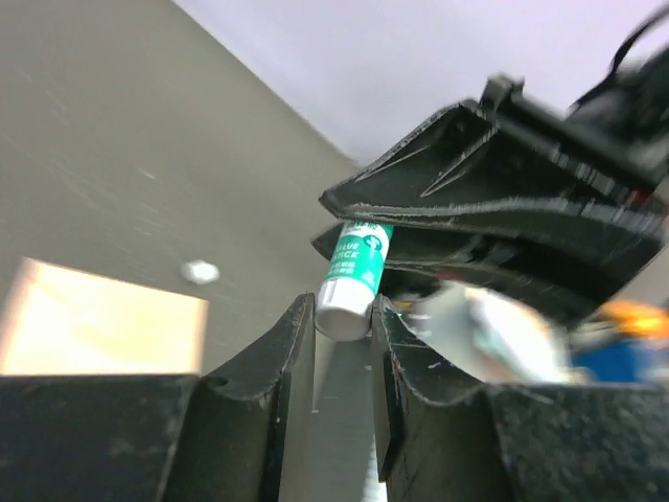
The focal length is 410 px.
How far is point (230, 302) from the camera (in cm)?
48.5
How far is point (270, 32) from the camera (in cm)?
73.1
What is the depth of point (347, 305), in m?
0.132
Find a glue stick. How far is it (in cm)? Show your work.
Pixel: (349, 290)
Edges: (336, 340), (365, 223)
Span in pixels = sqrt((365 - 336)^2 + (340 - 223)^2) = 121 px
Actual span: about 4.4 cm
Distance from the camera = focal length * actual span / span in pixels = 410 * 4.4 / 121 = 14.9 cm
